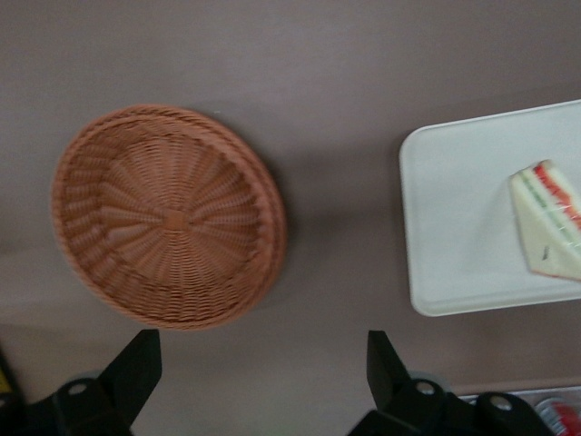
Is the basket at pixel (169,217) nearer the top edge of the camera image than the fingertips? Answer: Yes
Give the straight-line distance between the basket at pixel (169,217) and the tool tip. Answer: About 13.7 in
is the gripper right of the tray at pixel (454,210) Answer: No
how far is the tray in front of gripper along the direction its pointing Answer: About 11.8 in
